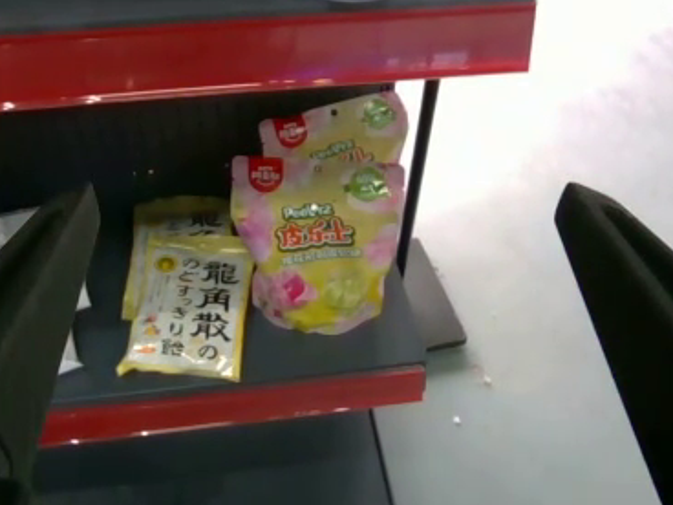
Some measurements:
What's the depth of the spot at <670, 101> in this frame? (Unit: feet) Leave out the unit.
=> 7.0
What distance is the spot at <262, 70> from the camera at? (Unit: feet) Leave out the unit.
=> 1.1
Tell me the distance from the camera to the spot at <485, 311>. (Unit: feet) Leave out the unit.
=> 4.8
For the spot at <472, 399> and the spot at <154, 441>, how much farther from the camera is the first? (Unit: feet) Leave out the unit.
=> 0.9
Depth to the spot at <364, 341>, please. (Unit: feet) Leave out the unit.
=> 2.3
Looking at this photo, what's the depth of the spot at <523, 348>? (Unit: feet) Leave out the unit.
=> 4.6
